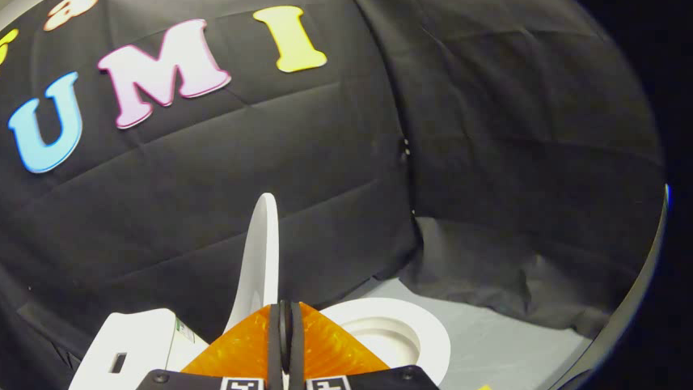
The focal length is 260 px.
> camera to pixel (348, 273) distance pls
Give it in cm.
About 92.2 cm from the camera.
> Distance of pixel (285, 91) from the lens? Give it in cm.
68.5 cm.
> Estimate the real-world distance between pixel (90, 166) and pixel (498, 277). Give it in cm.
Straight line: 141.4 cm.
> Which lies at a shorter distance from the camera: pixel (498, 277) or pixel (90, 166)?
Pixel (90, 166) is nearer the lens.
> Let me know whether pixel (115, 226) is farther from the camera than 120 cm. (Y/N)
N
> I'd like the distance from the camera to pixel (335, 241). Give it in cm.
Somewhere near 85.7 cm.
